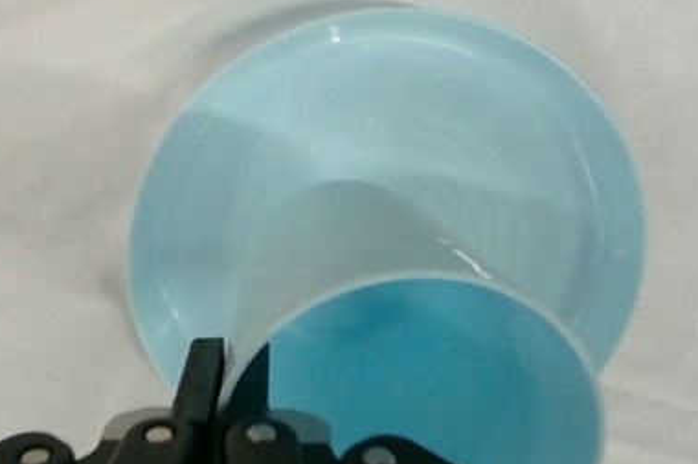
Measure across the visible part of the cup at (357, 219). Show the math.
Actual size ≈ 18.8 cm
Edges: (156, 155), (631, 308)
Apparent size = √((631 - 156)² + (308 - 155)²) = 499 px
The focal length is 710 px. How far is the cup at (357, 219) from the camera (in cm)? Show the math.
Depth = focal length · actual size / apparent size = 710 · 18.8 / 499 = 26.7 cm
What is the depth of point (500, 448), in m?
0.18
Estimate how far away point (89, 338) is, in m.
0.28
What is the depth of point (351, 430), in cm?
20.0
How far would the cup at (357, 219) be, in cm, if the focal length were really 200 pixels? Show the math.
Depth = focal length · actual size / apparent size = 200 · 18.8 / 499 = 7.5 cm
